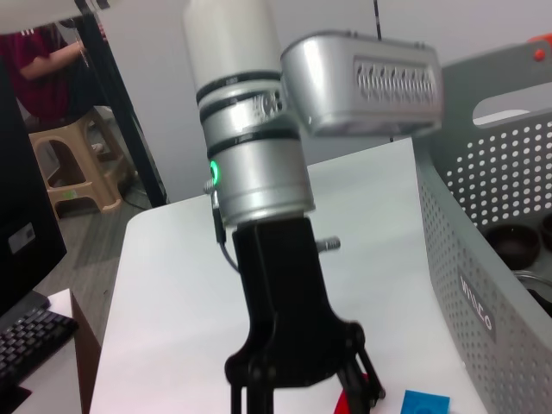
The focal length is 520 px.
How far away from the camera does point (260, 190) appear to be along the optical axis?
30.5 cm

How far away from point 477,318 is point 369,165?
400 mm

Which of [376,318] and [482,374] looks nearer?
[482,374]

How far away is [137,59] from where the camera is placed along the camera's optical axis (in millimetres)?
737

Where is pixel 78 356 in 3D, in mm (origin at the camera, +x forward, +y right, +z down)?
(836, -320, 232)

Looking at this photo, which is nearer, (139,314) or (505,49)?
(505,49)

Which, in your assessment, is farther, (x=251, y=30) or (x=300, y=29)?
(x=300, y=29)

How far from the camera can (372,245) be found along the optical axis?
0.555m

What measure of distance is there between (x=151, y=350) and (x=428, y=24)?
0.600 metres

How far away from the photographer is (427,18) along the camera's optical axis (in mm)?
775

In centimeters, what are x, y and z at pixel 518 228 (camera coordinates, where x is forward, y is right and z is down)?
(48.9, 22.0, 1.7)

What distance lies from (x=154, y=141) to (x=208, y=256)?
0.273m

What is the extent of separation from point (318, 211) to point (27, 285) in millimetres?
505

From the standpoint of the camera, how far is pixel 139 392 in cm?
46.0

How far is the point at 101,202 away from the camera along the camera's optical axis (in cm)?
236.2

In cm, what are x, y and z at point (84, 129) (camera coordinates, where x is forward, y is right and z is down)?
(227.5, -85.1, -34.9)

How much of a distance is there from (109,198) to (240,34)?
2.185m

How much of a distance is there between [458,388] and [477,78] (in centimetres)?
24.1

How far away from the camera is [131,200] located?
7.866 feet

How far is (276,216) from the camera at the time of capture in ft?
0.998

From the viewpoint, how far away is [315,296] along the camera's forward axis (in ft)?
0.988

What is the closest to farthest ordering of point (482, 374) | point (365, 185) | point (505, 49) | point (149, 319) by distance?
point (482, 374), point (505, 49), point (149, 319), point (365, 185)

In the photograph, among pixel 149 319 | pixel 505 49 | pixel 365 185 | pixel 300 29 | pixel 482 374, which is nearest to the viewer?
pixel 482 374
